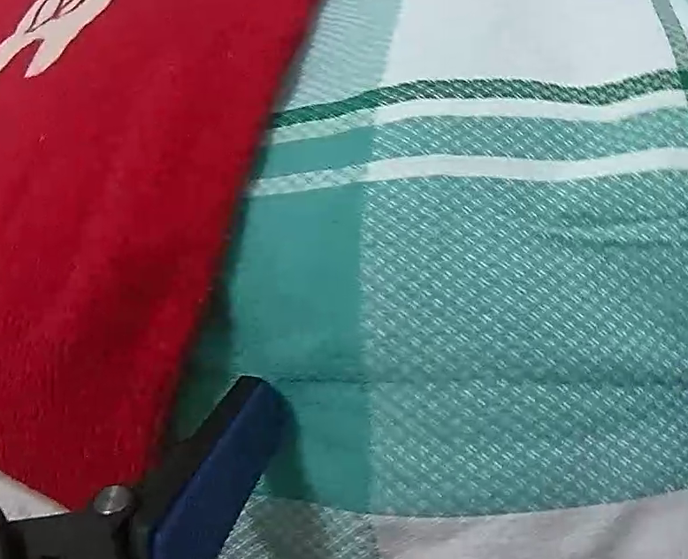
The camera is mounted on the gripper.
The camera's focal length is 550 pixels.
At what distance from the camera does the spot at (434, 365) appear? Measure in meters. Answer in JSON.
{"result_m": 0.100}
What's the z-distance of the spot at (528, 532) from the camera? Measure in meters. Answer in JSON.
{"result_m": 0.088}
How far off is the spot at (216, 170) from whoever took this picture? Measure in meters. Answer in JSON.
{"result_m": 0.132}
